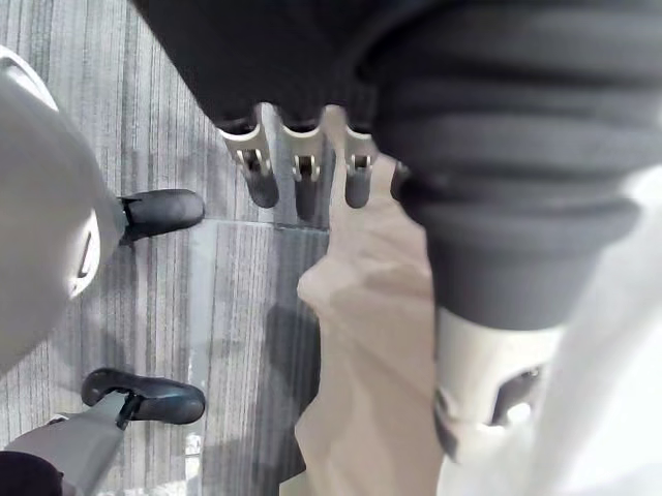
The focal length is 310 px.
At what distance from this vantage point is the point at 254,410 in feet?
2.017

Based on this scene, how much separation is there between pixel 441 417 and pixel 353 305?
9.01 inches

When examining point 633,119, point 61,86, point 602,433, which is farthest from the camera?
point 61,86

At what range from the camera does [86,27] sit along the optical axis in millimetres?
490

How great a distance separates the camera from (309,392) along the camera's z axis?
64.4 cm

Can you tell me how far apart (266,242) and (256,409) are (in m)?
0.330

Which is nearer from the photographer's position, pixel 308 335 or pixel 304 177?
pixel 304 177

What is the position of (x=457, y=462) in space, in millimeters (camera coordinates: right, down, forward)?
(33, 57, 87)

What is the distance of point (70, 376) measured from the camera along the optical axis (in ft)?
1.696

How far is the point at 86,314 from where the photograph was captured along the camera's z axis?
520 millimetres

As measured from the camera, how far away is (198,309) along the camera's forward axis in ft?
1.880

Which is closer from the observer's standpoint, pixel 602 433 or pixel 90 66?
pixel 602 433

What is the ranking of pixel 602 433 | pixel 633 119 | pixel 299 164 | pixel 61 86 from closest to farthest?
pixel 633 119
pixel 602 433
pixel 299 164
pixel 61 86

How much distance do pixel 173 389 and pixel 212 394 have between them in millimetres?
70

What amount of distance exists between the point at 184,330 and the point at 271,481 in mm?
357

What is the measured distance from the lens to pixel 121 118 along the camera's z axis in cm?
51.2

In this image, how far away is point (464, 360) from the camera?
0.070 m

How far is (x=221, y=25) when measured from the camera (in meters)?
0.062

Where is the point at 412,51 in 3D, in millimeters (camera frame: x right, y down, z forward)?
(11, -32, 49)

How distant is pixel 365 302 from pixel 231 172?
40.7cm

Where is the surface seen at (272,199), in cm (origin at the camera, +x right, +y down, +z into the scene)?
(-3.5, -3.0, 16.4)

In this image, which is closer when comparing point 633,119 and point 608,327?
point 633,119

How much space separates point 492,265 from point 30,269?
0.264 meters
